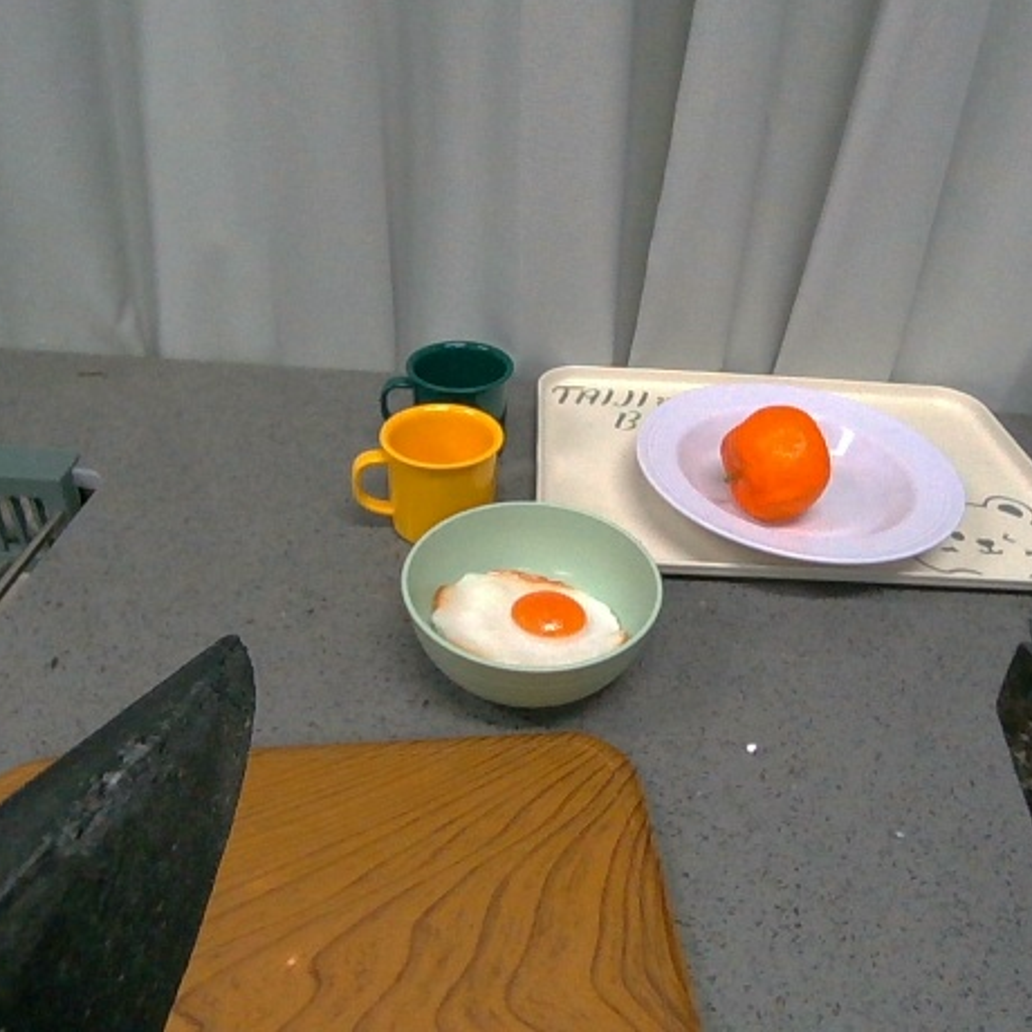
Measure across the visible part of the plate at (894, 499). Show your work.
Physical size ≈ 22.4 cm
Edge pixels: (639, 441), (962, 505)
Size in the image = sqrt((962 - 639)^2 + (505 - 441)^2) = 329 px
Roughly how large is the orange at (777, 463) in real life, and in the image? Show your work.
Physical size ≈ 7.5 cm
Edge pixels: (756, 410), (797, 514)
Size in the image = sqrt((797 - 756)^2 + (514 - 410)^2) = 112 px
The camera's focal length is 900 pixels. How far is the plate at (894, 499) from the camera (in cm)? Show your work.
Distance = focal length * physical size / size in the image = 900 * 22.4 / 329 = 61.3 cm
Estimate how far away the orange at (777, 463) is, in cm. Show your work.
Distance = focal length * physical size / size in the image = 900 * 7.5 / 112 = 60.3 cm
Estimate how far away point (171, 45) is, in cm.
63.7
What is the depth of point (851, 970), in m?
0.350
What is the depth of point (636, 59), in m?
0.635
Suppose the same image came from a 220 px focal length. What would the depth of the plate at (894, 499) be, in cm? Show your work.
Distance = focal length * physical size / size in the image = 220 * 22.4 / 329 = 15.0 cm
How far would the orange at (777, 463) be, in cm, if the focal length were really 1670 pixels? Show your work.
Distance = focal length * physical size / size in the image = 1670 * 7.5 / 112 = 111.8 cm
